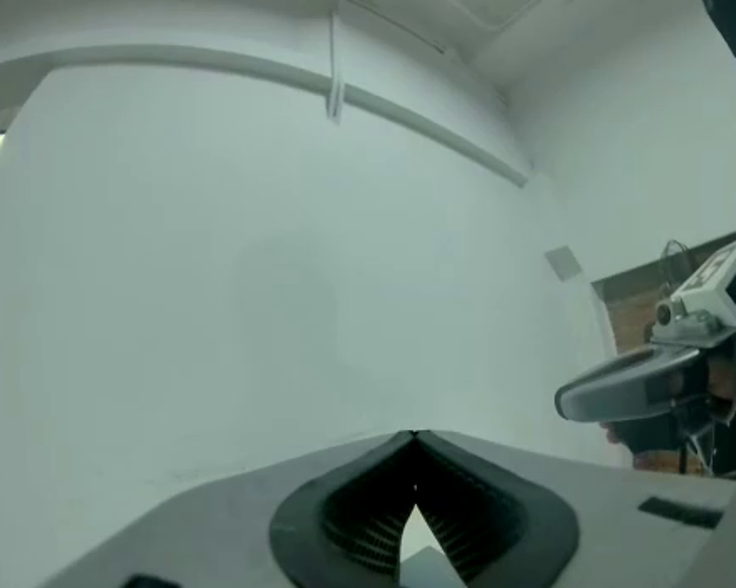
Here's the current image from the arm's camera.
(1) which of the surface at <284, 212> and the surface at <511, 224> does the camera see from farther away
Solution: the surface at <511, 224>
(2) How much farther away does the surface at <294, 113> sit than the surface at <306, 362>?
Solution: about 191 millimeters
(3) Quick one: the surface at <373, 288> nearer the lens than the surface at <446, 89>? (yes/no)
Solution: yes
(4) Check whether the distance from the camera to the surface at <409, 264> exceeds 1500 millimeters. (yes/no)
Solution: no
